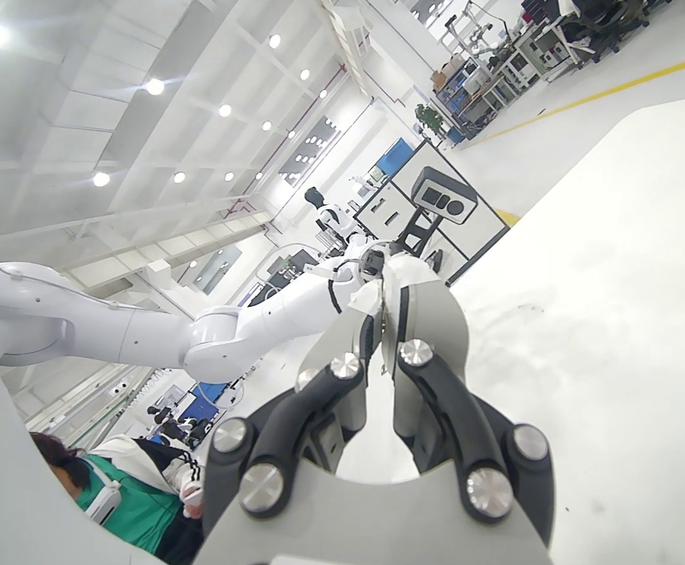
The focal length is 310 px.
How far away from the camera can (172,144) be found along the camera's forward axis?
404.9 cm

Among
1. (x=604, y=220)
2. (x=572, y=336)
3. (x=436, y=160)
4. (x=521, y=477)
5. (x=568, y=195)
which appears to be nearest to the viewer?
(x=521, y=477)

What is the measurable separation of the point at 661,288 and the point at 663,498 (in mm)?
172

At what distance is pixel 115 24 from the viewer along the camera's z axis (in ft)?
8.180

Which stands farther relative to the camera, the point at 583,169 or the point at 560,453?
the point at 583,169

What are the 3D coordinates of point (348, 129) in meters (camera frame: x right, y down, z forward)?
(0.127, -2.714, 5.396)

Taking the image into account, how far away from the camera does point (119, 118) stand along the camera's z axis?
319.5cm

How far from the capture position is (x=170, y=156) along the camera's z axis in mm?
4174

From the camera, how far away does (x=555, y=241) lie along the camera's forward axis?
1.335 feet

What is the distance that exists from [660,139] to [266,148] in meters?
6.112

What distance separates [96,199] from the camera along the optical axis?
3.692 meters

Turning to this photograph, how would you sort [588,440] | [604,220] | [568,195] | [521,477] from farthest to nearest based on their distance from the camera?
1. [568,195]
2. [604,220]
3. [588,440]
4. [521,477]

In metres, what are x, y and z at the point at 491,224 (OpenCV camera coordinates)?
(0.983, -0.386, 1.952)

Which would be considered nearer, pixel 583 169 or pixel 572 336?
pixel 572 336

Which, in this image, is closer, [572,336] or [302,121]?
[572,336]

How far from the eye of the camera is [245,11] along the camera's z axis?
3.400 meters

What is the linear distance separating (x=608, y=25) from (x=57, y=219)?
5947mm

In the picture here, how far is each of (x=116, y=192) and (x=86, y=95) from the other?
4.411 ft

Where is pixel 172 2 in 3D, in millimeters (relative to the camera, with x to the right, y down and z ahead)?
(-1572, -2573, 2696)

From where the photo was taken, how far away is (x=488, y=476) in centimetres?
6.2

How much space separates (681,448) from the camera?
0.162 m

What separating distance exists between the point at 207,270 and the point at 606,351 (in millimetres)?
6190

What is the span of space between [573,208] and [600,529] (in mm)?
402
